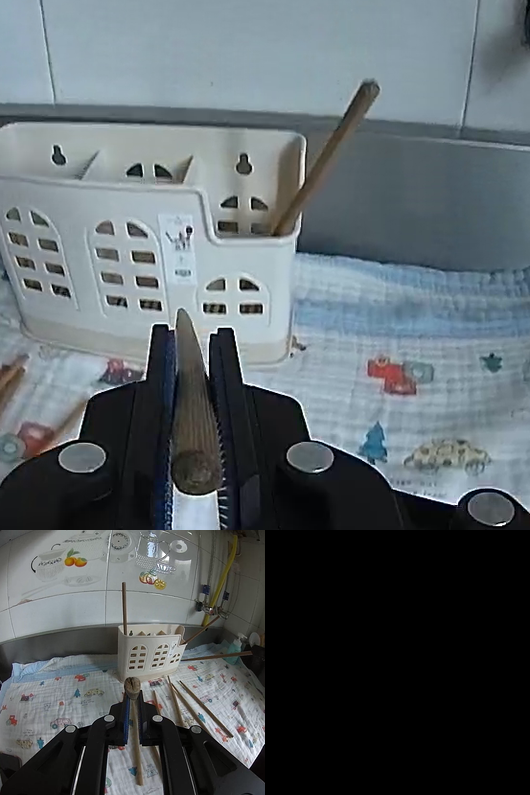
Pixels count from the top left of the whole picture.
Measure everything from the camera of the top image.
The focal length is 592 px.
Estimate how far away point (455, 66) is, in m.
0.392
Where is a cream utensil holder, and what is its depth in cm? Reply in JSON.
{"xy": [149, 260], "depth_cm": 33.7}
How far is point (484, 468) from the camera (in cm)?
28.5
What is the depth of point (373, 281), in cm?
43.7
